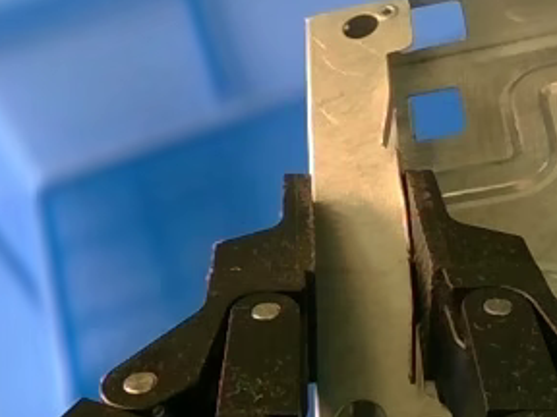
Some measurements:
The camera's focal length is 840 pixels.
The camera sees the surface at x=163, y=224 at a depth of 27.9 centimetres.
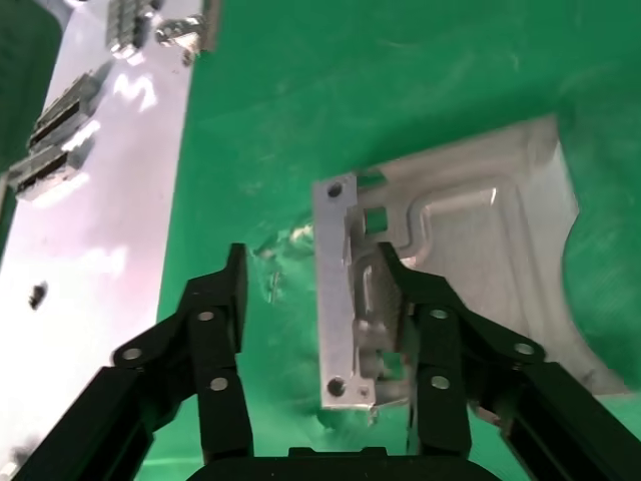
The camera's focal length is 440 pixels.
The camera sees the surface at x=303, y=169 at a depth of 26.6 centimetres.
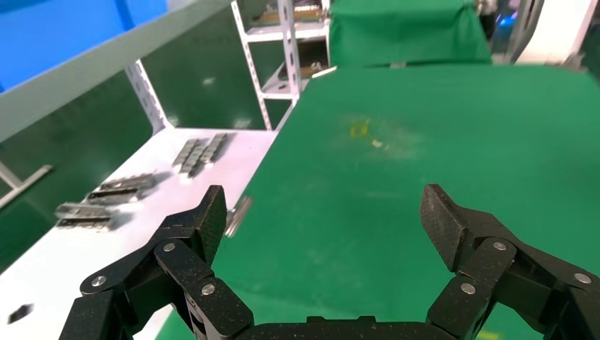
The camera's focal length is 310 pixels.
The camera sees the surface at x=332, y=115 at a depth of 63.9 centimetres.
